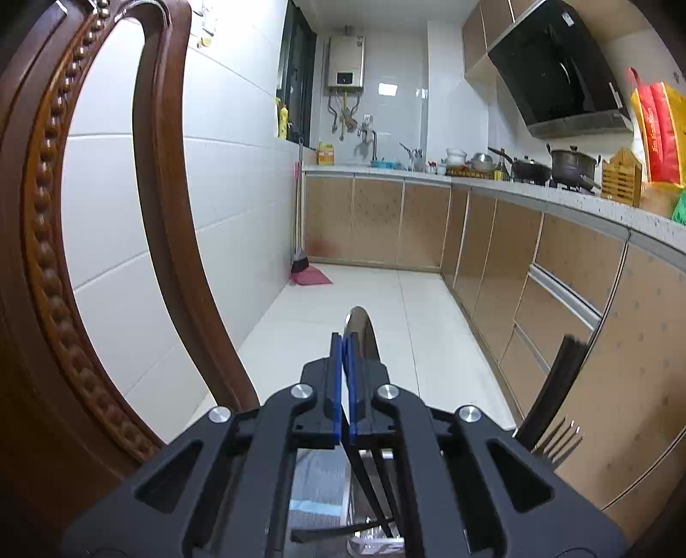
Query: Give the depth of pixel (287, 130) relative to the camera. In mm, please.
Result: 1501
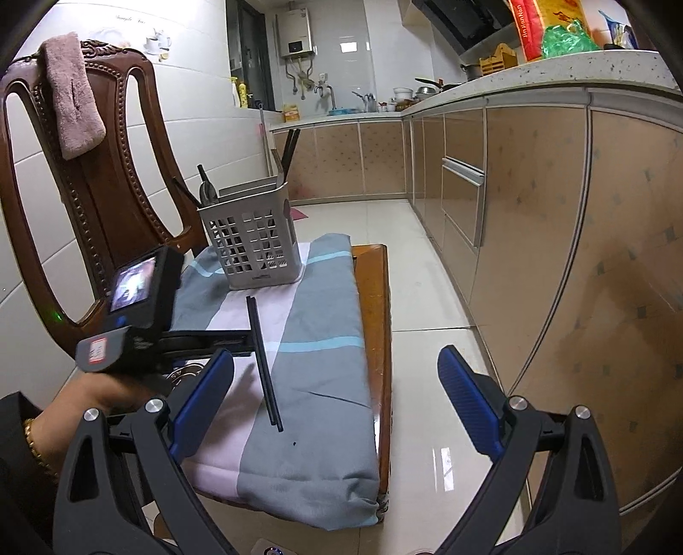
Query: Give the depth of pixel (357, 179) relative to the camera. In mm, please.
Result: 2218
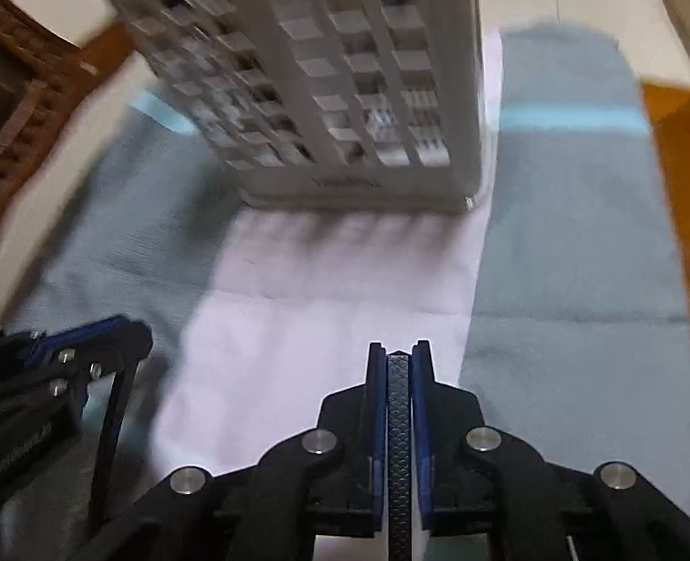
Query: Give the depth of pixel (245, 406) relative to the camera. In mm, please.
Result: 186
